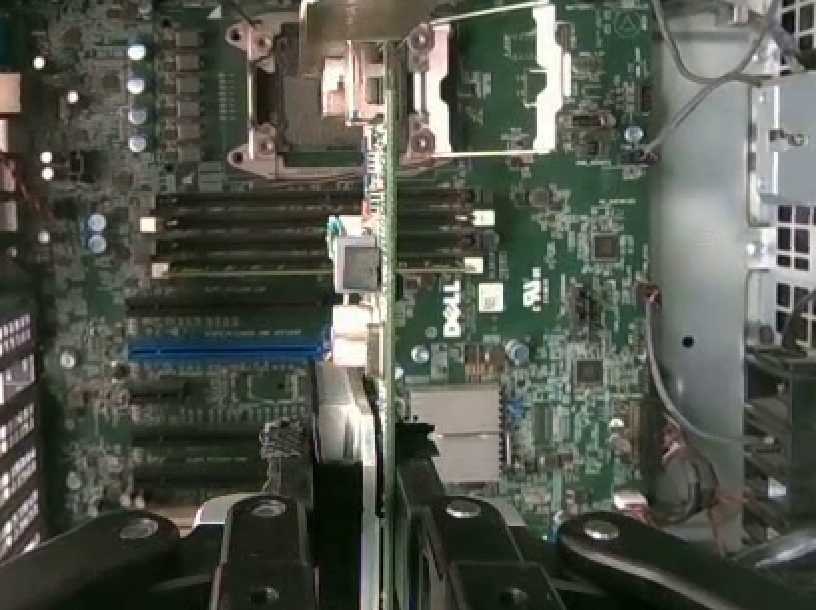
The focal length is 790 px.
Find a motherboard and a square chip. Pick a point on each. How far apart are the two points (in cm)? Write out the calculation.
Motherboard: at (208, 190), depth ≈ 36.3 cm
Square chip: at (607, 246), depth ≈ 36.3 cm
Gap in the image plane ≈ 18.7 cm
Depth gap = 36.3 - 36.3 = 0.0 cm
Total distance = √(gap in the image plane² + depth gap²) = √(18.7² + 0.0²) = 18.7 cm
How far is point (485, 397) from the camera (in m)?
0.362
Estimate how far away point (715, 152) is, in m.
0.376
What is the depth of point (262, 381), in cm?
36.9
